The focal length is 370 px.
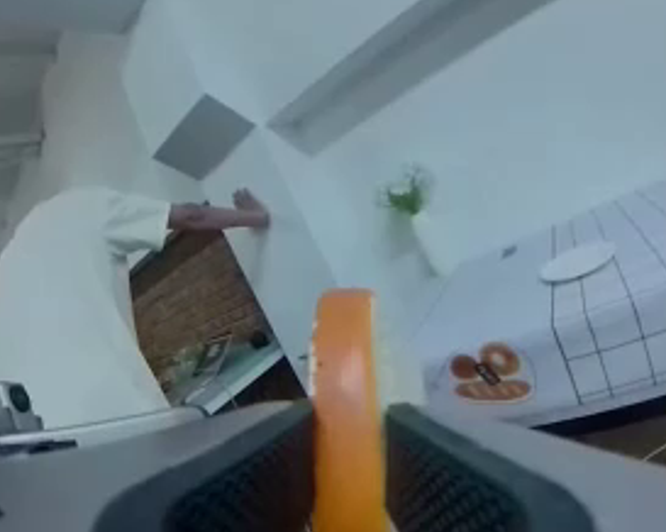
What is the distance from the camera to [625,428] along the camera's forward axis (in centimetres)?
102.0

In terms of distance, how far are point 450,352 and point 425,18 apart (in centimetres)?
93.4

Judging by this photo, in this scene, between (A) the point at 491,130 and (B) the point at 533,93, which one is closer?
(B) the point at 533,93

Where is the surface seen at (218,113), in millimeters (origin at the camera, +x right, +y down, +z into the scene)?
(-387, -498, 1131)

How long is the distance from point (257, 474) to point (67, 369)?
77.7cm

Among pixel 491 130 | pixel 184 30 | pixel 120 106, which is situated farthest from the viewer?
pixel 120 106

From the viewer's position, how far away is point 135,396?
0.709 meters

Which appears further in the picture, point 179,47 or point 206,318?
point 206,318

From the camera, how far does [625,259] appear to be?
0.526 meters

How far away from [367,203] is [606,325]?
3.027 feet

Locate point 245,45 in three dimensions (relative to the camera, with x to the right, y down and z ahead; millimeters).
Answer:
(-320, -769, 1142)

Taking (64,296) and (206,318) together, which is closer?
(64,296)

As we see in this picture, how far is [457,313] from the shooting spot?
761 mm

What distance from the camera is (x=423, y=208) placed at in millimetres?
1124

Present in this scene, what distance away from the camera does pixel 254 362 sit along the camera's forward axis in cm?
146.4

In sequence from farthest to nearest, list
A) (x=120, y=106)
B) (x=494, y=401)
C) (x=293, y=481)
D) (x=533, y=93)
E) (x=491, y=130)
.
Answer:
(x=120, y=106) → (x=491, y=130) → (x=533, y=93) → (x=494, y=401) → (x=293, y=481)

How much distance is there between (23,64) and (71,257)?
2560 millimetres

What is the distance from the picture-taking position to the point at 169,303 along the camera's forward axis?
2.239 meters

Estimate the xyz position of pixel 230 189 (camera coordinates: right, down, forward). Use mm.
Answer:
(-391, -285, 1350)

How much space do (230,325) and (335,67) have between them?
4.704 feet

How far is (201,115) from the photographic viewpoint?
1.136m

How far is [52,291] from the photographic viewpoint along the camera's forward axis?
68.0 cm

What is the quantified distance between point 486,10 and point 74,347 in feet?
4.359
